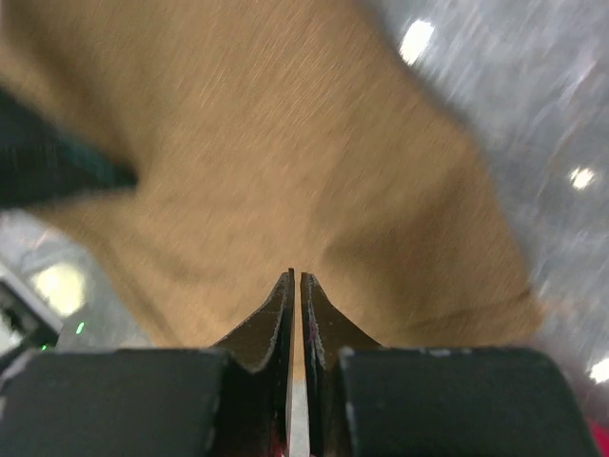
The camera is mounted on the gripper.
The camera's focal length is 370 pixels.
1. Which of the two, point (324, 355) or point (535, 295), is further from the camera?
Ranking point (324, 355) and point (535, 295) by depth, the farther comes out as point (535, 295).
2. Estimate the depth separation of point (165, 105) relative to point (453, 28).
Along the optical axis, point (165, 105) is offset behind point (453, 28) by 2.5in.
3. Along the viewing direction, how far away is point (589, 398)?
From the viewpoint of this photo, point (589, 398) is 5.3in away.
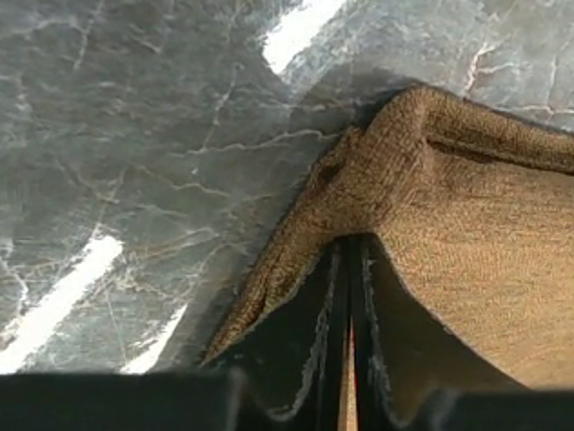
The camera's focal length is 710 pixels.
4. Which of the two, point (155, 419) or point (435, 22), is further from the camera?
Ranking point (155, 419) and point (435, 22) by depth, the farther comes out as point (435, 22).
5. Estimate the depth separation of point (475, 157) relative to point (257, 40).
Along the optical axis, point (475, 157) is offset behind point (257, 40) by 1.7in.
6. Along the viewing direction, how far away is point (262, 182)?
From the viewpoint of this photo, point (262, 182) is 5.0in away.
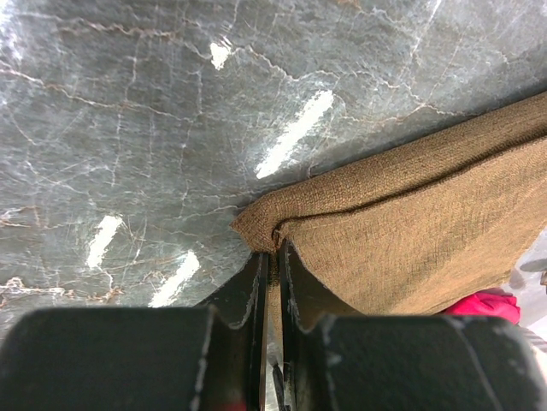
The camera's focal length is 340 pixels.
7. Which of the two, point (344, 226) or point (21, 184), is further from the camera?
Ranking point (344, 226) and point (21, 184) by depth, the farther comes out as point (344, 226).
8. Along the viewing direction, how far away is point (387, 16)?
From the viewpoint of this photo, point (387, 16) is 3.8in away.
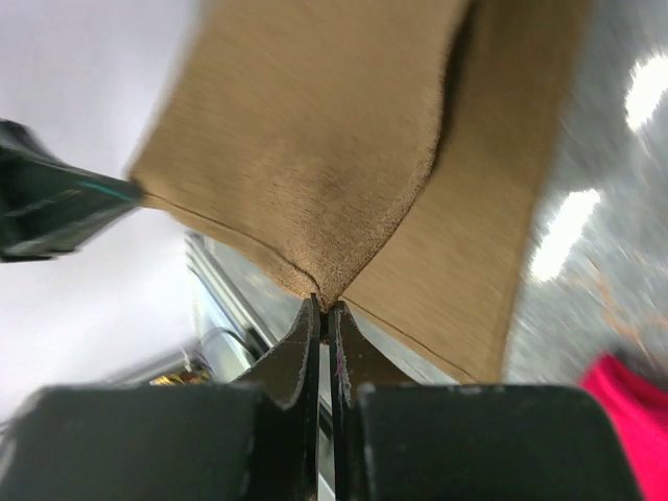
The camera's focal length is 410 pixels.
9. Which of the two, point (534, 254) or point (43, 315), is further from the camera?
Ranking point (534, 254) and point (43, 315) by depth, the farther comes out as point (43, 315).
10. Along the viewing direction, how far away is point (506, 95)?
From the viewpoint of this photo, point (506, 95) is 7.9in away.
